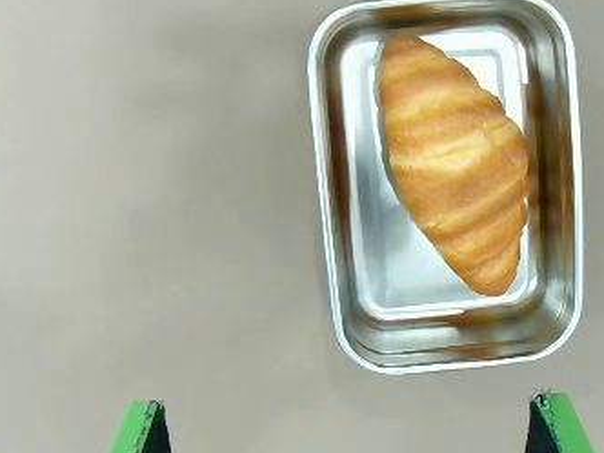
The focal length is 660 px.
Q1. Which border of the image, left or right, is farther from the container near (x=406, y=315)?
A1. left

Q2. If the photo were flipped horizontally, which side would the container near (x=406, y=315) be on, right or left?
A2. left

